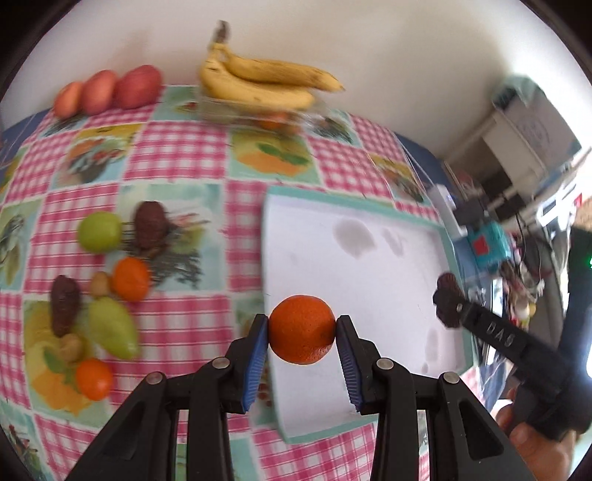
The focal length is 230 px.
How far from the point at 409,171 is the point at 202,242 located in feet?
1.370

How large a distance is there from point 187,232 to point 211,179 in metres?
0.067

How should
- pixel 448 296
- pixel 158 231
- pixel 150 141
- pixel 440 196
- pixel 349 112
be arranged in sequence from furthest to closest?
1. pixel 349 112
2. pixel 440 196
3. pixel 150 141
4. pixel 158 231
5. pixel 448 296

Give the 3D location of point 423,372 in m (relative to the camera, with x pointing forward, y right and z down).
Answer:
(0.233, 0.157, 0.142)

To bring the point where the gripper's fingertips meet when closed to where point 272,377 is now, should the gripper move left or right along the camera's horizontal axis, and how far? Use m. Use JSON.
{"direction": "left", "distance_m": 0.020}

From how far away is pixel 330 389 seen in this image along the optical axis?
0.187 meters

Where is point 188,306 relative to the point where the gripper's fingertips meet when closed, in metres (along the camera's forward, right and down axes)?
(0.042, -0.094, 0.004)

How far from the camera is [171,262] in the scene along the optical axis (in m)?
0.180

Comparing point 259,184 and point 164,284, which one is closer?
point 164,284

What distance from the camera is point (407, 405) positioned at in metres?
0.051

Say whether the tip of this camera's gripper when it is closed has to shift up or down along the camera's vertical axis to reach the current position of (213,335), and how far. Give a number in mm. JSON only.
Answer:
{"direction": "down", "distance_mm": 28}

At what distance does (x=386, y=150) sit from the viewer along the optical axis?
404 millimetres

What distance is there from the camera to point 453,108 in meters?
0.396

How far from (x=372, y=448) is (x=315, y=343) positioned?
187 millimetres

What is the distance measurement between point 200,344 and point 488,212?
1.631ft

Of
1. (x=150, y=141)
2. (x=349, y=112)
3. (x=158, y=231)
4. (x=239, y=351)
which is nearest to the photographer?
(x=239, y=351)

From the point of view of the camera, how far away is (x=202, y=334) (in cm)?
16.9

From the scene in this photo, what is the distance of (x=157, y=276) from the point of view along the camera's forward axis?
171 millimetres

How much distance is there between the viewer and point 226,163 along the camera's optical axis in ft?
0.771

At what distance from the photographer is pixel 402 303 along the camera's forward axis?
256 mm

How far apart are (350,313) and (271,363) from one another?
3.94 inches

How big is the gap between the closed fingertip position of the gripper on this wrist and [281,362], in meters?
0.075

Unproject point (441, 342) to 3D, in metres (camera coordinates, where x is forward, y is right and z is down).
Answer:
(0.262, 0.200, 0.116)

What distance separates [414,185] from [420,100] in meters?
0.244

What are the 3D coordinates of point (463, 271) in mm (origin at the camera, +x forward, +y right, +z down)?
(351, 311, 21)

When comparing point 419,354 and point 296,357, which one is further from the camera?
point 419,354

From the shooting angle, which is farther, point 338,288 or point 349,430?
point 338,288
